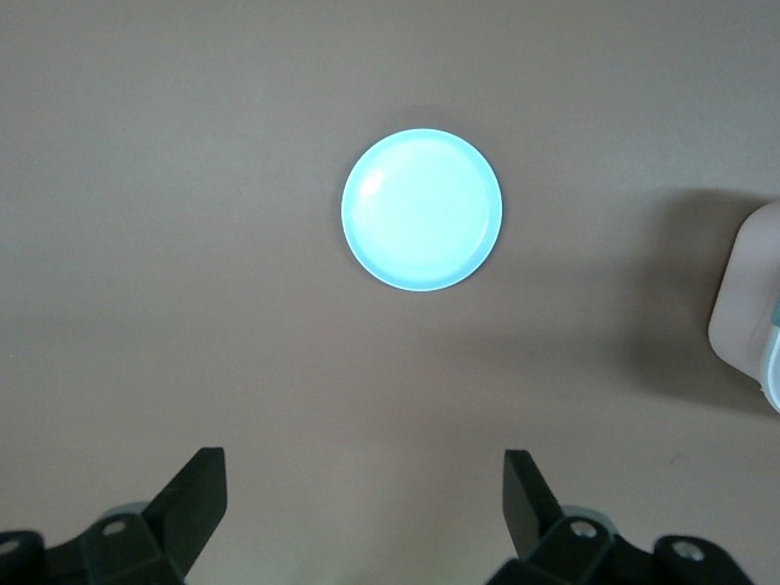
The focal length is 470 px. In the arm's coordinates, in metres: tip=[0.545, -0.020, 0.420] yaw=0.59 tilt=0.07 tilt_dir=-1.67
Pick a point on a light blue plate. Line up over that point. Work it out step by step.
Light blue plate: pixel (421, 204)
Going straight down, the gripper lands at: (401, 298)
Error right in the picture ≈ 0.026 m
Error up in the picture ≈ 0.113 m
Picture right, in the arm's axes = (cos(yaw), sin(yaw)) = (cos(0.59), sin(0.59)) = (0.831, 0.556)
Picture up, in the arm's axes = (-sin(yaw), cos(yaw)) = (-0.556, 0.831)
Move = error right × picture right + error up × picture up = 0.026 × (0.831, 0.556) + 0.113 × (-0.556, 0.831) = (-0.041, 0.108) m
Target = tip + move = (0.545, -0.020) + (-0.041, 0.108) = (0.504, 0.088) m
Length of the move = √((-0.041)² + 0.108²) = 0.116 m
Lined up before moving (within 0.02 m)? 0.116 ≥ 0.02, so no
